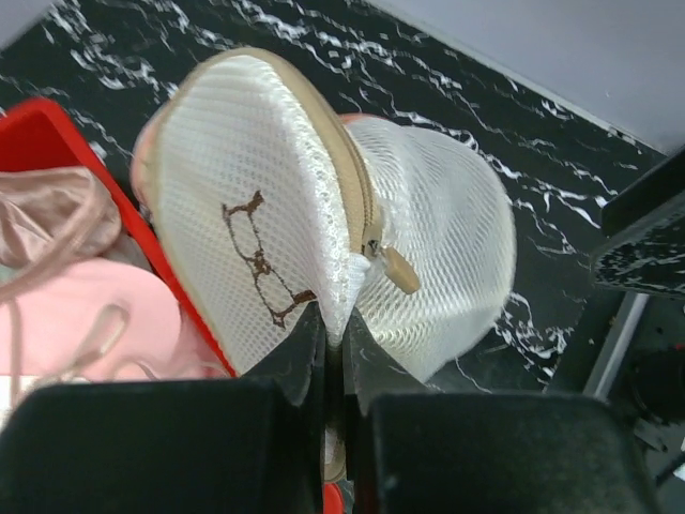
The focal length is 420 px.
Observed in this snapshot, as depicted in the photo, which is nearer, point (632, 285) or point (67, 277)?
point (632, 285)

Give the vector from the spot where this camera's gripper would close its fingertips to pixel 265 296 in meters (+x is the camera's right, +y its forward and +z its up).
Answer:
(-0.027, 0.007, 0.006)

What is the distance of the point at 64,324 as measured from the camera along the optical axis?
1.009ft

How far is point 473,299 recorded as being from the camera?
0.208 meters

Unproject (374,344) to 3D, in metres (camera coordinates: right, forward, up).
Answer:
(0.008, 0.105, -0.021)

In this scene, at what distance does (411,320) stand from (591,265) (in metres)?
0.068

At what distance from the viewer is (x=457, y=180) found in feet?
0.680

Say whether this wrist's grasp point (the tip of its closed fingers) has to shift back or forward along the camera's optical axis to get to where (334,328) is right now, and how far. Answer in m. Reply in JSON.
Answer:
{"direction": "back", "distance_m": 0.036}

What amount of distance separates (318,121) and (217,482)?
109 mm

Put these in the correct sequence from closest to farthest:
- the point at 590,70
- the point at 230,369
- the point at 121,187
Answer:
the point at 230,369 < the point at 121,187 < the point at 590,70

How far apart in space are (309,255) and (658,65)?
539 mm

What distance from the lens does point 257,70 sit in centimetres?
13.9

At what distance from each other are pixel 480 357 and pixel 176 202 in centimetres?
31.6

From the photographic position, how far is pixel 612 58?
475 millimetres

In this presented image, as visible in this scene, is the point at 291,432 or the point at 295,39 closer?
the point at 291,432

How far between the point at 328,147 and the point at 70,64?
51.9 cm

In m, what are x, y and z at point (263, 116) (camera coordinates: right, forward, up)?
(-0.025, 0.131, 0.046)

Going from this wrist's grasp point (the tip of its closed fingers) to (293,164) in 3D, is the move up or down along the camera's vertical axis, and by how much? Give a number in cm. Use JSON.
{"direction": "up", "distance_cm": 4.7}

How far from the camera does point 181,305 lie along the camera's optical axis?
1.071 ft

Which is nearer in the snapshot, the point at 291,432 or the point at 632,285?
the point at 291,432

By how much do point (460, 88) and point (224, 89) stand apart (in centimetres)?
41.7

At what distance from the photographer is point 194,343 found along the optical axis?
321 mm

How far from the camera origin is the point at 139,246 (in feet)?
1.129

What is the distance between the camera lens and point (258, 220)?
14.6cm

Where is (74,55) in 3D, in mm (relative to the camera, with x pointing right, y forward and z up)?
(-317, 485, 242)

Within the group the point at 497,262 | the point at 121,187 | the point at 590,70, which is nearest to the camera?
the point at 497,262

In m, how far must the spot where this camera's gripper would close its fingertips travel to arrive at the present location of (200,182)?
0.079
